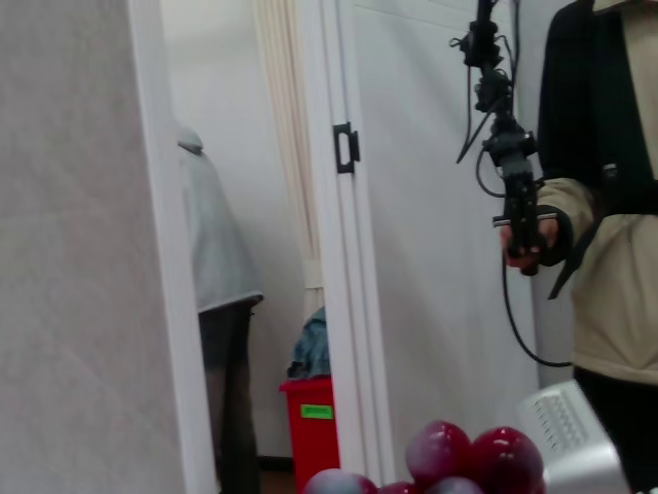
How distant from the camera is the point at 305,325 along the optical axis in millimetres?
2038

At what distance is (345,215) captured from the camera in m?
1.673

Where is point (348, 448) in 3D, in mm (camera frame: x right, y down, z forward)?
(73, 554, 1757)

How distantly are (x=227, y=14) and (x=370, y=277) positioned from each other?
151.2cm

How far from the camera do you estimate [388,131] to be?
1.734 m

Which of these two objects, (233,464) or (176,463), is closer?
(176,463)

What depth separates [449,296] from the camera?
189.0cm

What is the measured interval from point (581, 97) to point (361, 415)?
1.028 m

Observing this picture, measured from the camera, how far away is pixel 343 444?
176.1 centimetres

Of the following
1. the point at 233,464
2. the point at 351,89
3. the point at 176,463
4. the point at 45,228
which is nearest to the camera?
the point at 45,228

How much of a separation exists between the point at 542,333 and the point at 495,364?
184 millimetres

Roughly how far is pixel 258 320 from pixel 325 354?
2.609 ft

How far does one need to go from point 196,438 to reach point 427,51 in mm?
1381

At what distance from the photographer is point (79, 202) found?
2.309 ft

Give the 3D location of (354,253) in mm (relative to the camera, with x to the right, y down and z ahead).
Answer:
(86, 10, 1676)

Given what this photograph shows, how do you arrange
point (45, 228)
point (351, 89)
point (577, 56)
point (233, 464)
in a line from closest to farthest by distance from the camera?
point (45, 228)
point (577, 56)
point (351, 89)
point (233, 464)

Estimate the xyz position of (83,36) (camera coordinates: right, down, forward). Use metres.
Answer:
(-0.273, -0.245, 0.725)

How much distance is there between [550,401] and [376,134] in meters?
1.411

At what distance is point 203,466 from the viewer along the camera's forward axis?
2.913 ft

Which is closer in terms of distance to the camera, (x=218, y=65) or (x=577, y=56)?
(x=577, y=56)

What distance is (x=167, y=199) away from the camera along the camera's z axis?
33.34 inches

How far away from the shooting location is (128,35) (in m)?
0.795

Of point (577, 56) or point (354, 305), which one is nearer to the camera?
point (577, 56)
